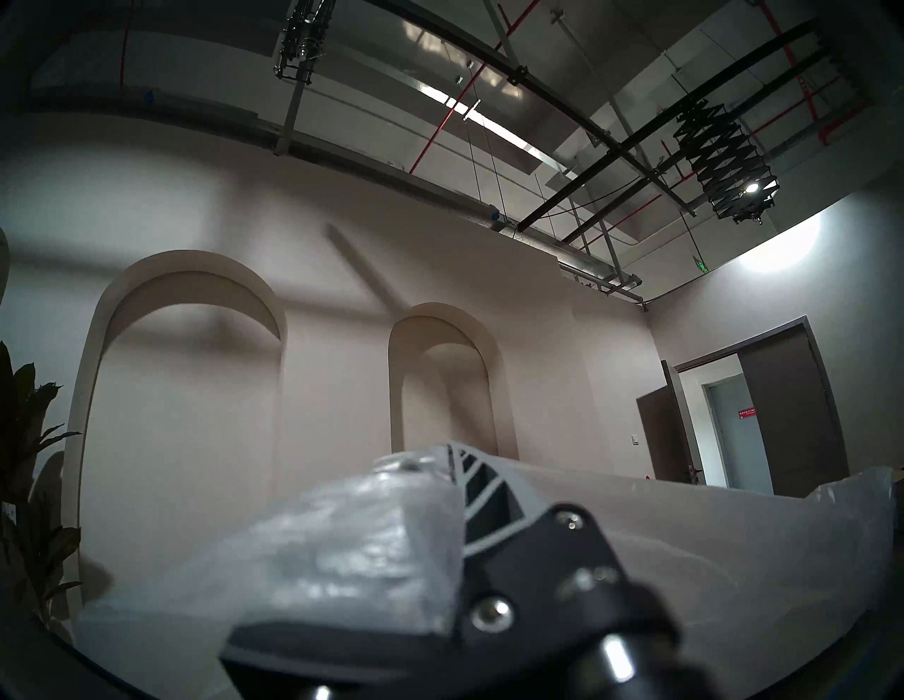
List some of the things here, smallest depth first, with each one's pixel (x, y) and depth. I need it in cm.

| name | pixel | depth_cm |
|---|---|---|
| dark brown door | [693, 457] | 286.1 |
| dark brown door | [658, 410] | 331.3 |

